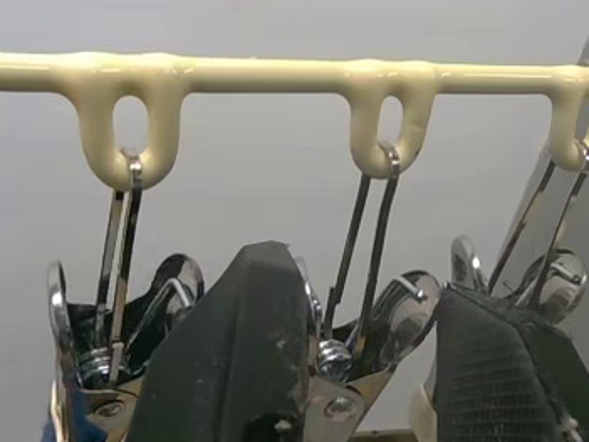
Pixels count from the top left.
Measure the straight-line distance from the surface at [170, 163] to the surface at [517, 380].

9.2 cm

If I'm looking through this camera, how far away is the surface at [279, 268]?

8.9 cm

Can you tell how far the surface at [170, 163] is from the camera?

14.3 cm

